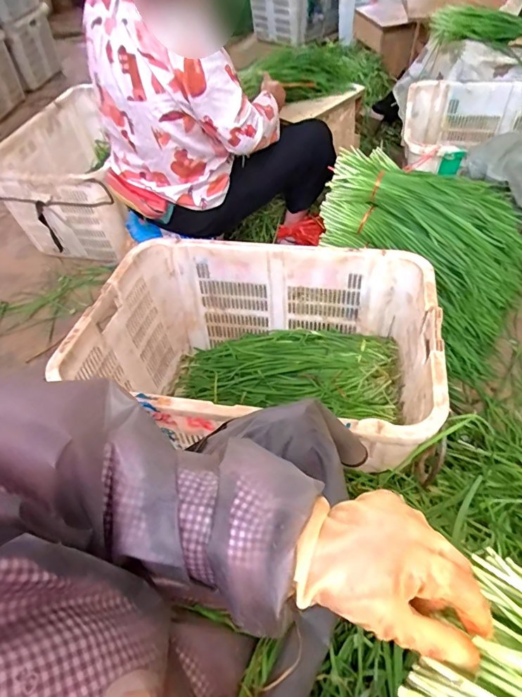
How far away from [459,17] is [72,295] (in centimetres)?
157.8

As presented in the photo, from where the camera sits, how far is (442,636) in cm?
27.8

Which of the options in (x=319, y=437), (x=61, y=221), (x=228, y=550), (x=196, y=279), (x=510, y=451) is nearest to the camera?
(x=228, y=550)

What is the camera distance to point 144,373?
1080 millimetres

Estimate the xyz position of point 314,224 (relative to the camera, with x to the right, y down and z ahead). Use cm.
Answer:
(17.4, -40.5, 141.8)

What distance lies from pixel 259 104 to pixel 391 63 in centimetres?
149.1

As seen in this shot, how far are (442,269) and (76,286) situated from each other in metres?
1.142

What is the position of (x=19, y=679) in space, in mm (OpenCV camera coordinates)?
(-110, 151, 197)

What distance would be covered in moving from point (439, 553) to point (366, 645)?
0.936 ft

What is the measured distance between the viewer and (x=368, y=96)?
6.436ft

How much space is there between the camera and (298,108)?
53.41 inches

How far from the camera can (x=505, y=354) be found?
1168mm

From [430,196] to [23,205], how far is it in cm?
122.1

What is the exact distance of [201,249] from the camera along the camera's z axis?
1.010m

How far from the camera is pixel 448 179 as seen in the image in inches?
43.81

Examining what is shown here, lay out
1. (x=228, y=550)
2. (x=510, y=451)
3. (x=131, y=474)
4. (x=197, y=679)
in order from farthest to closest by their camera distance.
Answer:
(x=510, y=451), (x=197, y=679), (x=131, y=474), (x=228, y=550)

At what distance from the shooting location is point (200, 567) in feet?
1.064

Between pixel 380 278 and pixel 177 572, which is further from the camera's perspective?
pixel 380 278

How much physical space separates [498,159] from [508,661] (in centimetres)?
119.3

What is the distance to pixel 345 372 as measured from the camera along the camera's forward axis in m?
1.024

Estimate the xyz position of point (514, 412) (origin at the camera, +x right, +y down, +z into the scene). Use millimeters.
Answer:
(627, 159, 1070)

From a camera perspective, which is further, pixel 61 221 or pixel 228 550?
pixel 61 221

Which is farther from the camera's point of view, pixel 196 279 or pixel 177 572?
pixel 196 279
